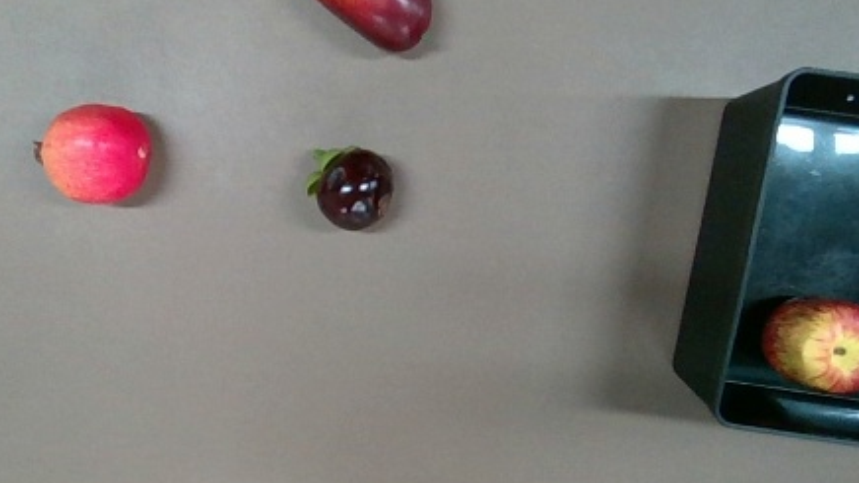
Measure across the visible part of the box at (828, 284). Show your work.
True size ~ 25.0 cm
Endpoints: (809, 435), (856, 74)
Size in pixels = sqrt((856 - 809)**2 + (435 - 74)**2) = 364 px
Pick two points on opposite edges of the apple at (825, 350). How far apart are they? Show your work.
True size ~ 6.5 cm
Endpoints: (820, 390), (833, 300)
Size in pixels = sqrt((833 - 820)**2 + (390 - 300)**2) = 91 px
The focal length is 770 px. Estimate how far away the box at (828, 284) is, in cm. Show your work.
Depth = focal length * true size / size in pixels = 770 * 25.0 / 364 = 52.9 cm
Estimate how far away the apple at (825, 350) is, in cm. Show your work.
Depth = focal length * true size / size in pixels = 770 * 6.5 / 91 = 55.0 cm
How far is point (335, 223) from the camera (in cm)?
57.7
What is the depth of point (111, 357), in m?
0.643
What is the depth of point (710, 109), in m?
0.587
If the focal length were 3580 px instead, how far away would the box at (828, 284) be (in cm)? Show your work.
Depth = focal length * true size / size in pixels = 3580 * 25.0 / 364 = 245.9 cm
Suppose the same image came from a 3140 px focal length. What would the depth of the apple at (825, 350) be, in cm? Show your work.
Depth = focal length * true size / size in pixels = 3140 * 6.5 / 91 = 224.3 cm
